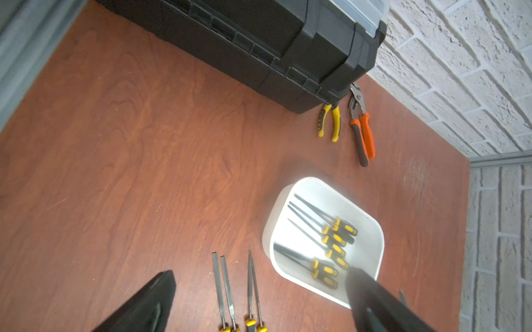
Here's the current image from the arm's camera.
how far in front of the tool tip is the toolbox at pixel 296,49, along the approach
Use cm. approximately 22.6 centimeters
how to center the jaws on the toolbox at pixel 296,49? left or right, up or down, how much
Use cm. 4.6 centimeters to the right and 11.2 centimeters up
